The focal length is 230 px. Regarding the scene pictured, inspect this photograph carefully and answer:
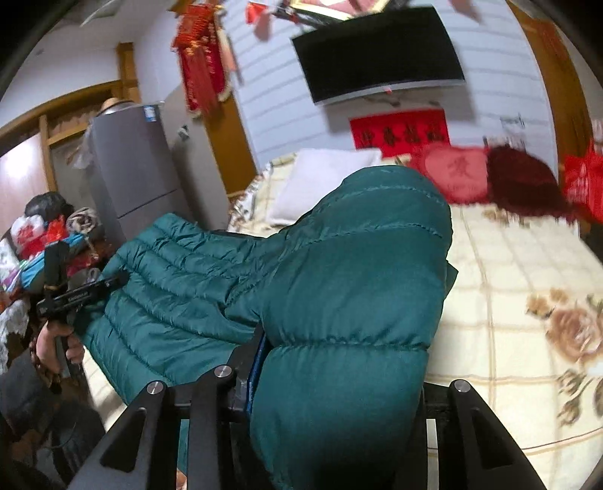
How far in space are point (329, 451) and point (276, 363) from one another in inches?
1.42

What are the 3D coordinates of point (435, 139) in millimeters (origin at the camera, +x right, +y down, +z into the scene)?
(615, -596, 832)

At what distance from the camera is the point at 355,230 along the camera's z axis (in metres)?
0.093

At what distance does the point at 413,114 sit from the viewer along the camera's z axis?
813mm

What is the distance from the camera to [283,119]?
1103mm

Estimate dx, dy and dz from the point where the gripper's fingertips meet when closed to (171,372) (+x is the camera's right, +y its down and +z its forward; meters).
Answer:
(-0.098, 0.041, 0.010)

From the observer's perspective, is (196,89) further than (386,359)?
Yes

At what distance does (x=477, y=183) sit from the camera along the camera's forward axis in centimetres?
70.8

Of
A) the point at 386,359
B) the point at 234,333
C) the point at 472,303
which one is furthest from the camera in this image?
the point at 472,303

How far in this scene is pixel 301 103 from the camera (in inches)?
39.78

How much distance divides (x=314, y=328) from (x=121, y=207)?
4.768 feet

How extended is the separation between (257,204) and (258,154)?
43.9 cm

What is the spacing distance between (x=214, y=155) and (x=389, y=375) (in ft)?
5.569

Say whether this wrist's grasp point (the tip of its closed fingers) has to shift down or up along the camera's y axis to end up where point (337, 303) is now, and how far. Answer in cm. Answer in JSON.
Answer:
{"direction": "up", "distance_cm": 2.5}

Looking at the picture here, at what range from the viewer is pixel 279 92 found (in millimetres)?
1017

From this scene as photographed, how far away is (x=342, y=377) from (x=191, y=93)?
6.108 feet

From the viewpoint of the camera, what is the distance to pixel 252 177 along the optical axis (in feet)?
4.468

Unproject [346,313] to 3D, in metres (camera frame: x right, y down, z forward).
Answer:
(0.013, 0.014, 0.070)

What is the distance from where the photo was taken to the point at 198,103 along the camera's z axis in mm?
1189

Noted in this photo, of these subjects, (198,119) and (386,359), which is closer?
(386,359)

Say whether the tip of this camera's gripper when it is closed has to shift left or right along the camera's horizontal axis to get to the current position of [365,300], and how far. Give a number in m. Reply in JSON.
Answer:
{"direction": "right", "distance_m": 0.018}

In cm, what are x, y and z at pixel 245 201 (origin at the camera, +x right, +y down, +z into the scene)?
(-29.1, -33.4, 111.2)

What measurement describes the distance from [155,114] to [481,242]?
182.0cm

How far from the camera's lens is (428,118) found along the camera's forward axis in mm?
792

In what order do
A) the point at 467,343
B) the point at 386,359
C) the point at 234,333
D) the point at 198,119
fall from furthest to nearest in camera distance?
1. the point at 198,119
2. the point at 467,343
3. the point at 234,333
4. the point at 386,359

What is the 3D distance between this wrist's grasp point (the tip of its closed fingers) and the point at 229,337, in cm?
6.1

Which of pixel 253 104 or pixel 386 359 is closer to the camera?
pixel 386 359
